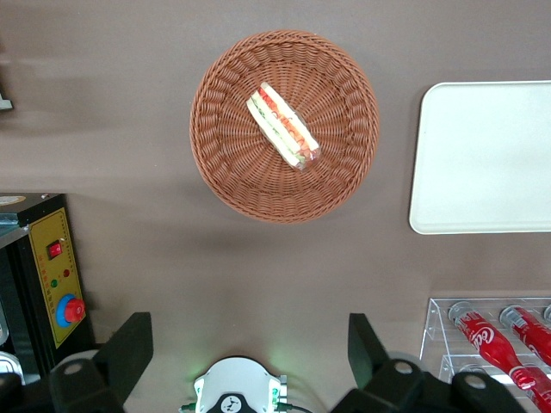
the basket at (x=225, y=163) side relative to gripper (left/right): Left
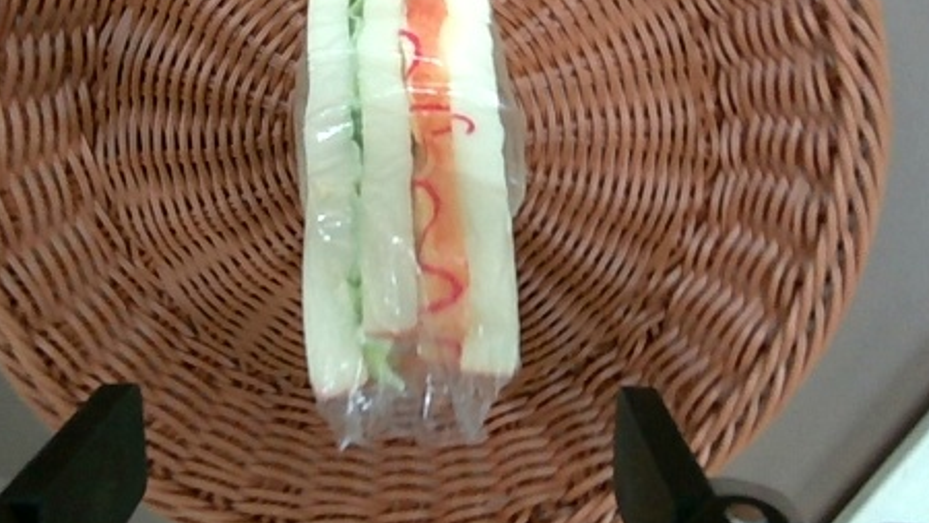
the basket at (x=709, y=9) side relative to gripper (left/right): Right
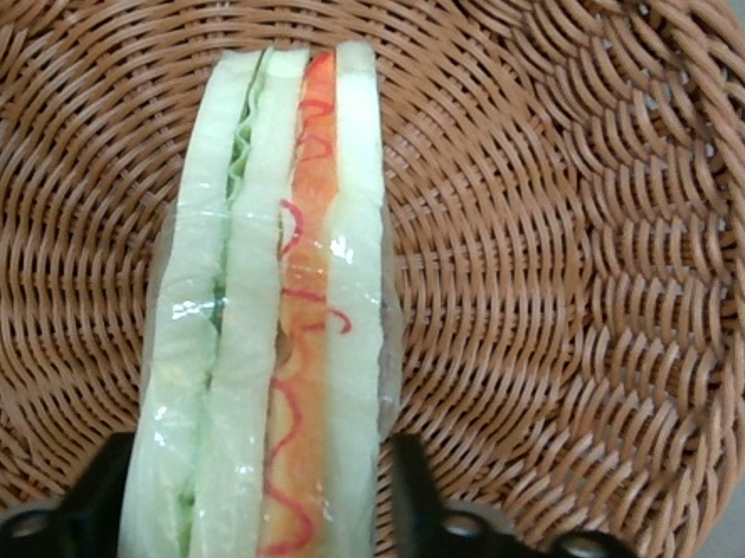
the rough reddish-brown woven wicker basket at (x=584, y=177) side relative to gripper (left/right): Right
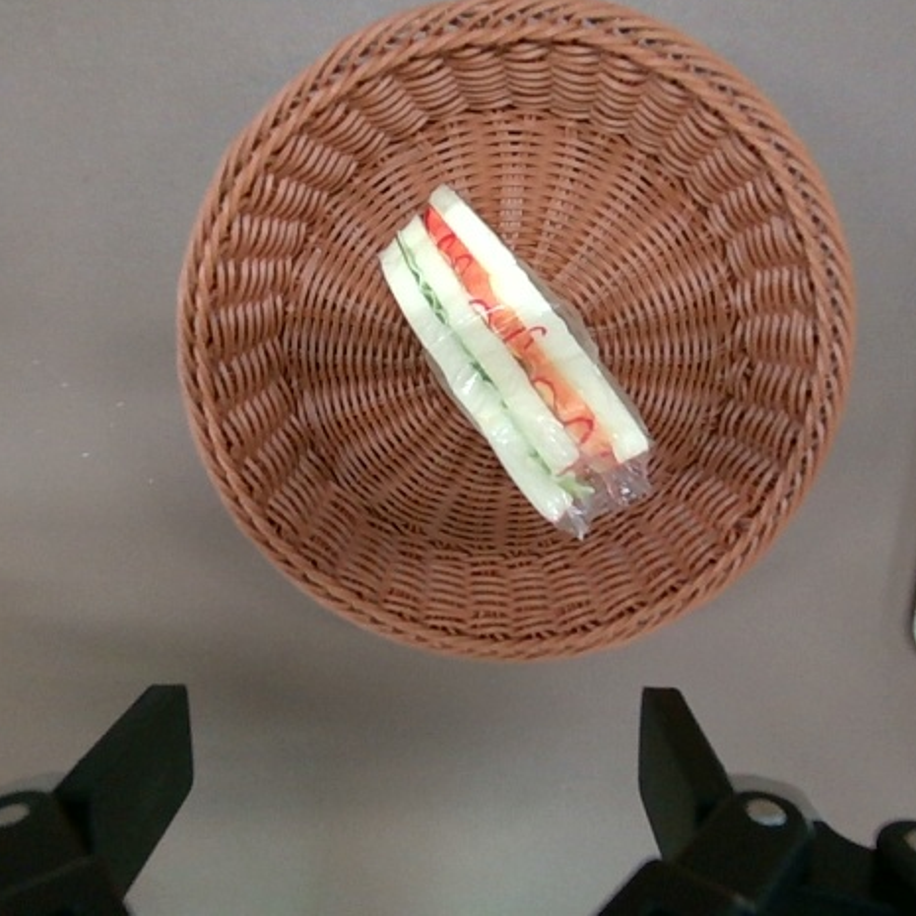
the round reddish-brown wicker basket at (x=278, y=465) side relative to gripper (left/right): Left
